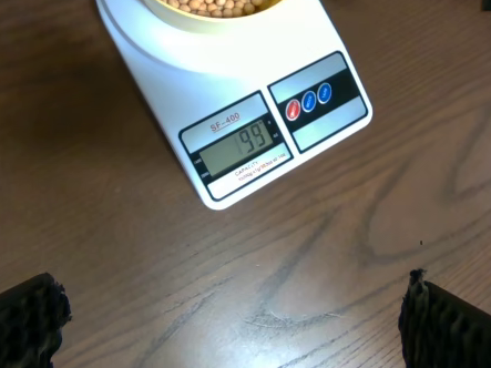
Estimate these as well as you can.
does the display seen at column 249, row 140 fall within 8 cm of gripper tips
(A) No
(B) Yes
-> (A)
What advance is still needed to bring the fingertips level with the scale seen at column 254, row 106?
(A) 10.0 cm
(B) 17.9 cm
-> (B)
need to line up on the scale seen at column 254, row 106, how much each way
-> 1.2 cm right, 0.3 cm up
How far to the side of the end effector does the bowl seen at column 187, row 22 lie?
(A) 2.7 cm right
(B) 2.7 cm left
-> (B)
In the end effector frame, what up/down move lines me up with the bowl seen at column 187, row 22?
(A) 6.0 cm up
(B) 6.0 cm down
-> (A)
